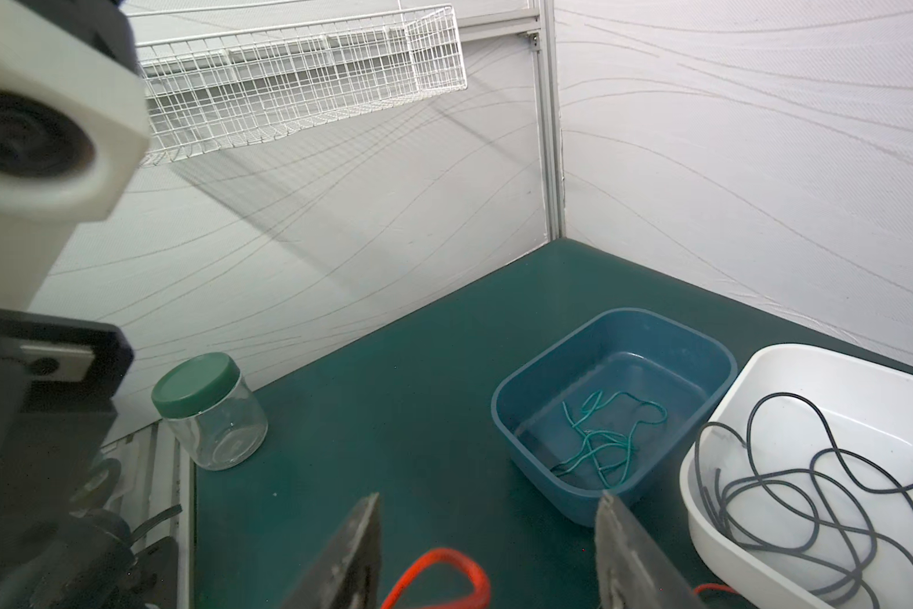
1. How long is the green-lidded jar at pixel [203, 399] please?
13.0 cm
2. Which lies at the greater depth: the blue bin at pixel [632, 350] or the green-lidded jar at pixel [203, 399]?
The blue bin
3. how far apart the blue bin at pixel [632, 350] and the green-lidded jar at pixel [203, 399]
51.1 cm
